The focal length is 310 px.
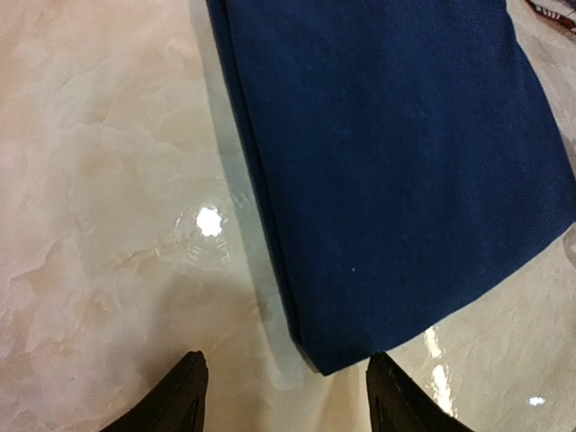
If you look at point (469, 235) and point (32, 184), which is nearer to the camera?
point (32, 184)

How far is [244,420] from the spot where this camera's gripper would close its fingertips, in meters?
0.030

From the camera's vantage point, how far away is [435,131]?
0.139 metres

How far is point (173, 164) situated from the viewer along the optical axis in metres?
0.108

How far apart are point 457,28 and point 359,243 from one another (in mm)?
173

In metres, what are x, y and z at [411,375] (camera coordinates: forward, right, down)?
(0.115, 0.056, 0.073)

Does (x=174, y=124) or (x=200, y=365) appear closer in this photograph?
(x=200, y=365)

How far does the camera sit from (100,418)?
0.267ft

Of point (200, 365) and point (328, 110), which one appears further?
point (328, 110)

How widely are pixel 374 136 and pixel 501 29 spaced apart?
19.2cm

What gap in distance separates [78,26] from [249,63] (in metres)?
0.092

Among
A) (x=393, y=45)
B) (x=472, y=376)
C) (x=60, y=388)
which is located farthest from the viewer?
(x=393, y=45)

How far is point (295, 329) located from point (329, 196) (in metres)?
0.052

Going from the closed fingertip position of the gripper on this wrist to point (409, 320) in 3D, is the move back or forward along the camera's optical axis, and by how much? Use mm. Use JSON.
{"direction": "forward", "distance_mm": 24}

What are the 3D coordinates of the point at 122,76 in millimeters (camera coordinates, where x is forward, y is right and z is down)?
(110, -70, -57)

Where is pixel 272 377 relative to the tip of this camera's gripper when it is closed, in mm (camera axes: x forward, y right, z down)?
(9, -5, 8)

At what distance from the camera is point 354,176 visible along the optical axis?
121 mm

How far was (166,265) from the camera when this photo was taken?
101mm

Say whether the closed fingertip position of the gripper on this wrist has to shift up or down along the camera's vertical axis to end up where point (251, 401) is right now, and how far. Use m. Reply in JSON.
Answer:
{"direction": "down", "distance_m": 0.017}

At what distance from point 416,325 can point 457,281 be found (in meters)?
0.031

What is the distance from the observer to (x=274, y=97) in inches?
4.68

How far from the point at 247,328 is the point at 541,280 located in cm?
18.7

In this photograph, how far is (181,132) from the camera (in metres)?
0.112

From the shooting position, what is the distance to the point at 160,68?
0.115 meters

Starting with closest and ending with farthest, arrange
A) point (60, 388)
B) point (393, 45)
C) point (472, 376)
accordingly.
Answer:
point (60, 388)
point (472, 376)
point (393, 45)

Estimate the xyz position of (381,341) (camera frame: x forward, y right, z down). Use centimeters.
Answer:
(11.2, 3.8, 5.2)

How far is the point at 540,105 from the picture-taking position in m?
0.174
